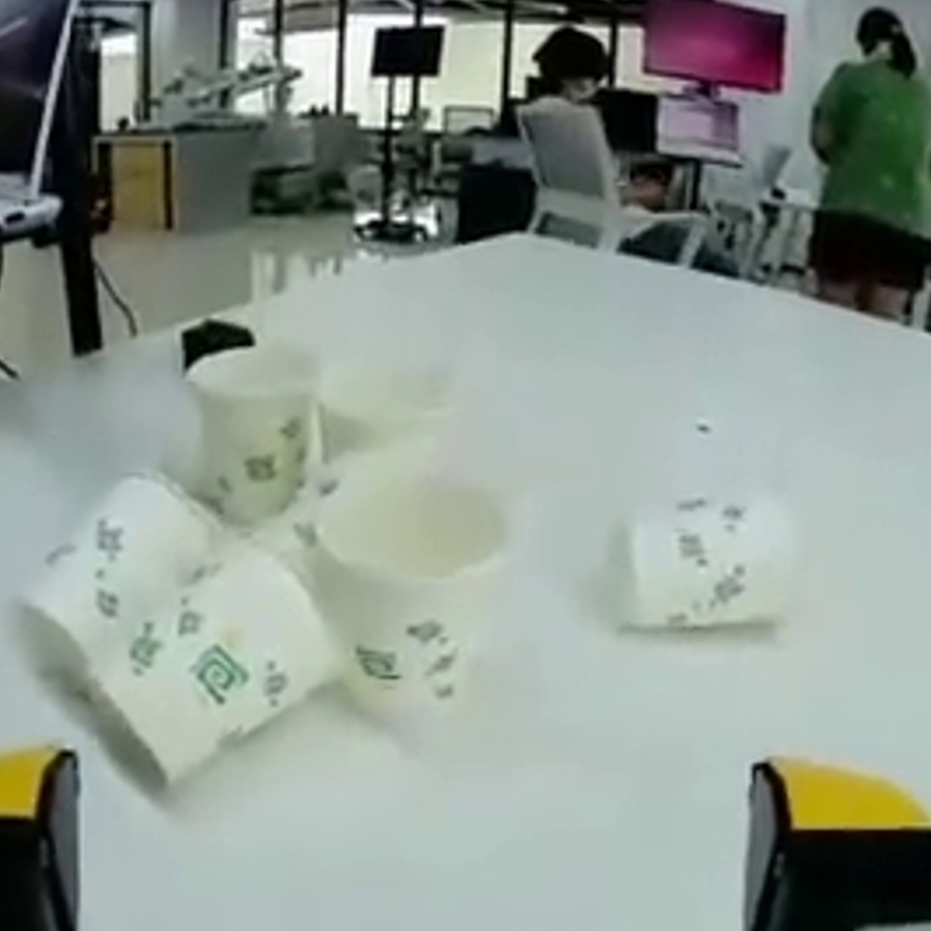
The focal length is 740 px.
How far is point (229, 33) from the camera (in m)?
5.441
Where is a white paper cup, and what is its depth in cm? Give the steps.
Position in the image: (411, 540)
Edges: (364, 702), (428, 472)
Size in the image = sqrt((428 - 364)^2 + (702 - 472)^2) = 239 px
True size: about 9.6 cm
Depth = focal length * true size / size in the image = 740 * 9.6 / 239 = 29.7 cm
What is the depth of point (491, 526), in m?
0.276
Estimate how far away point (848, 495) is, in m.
0.459
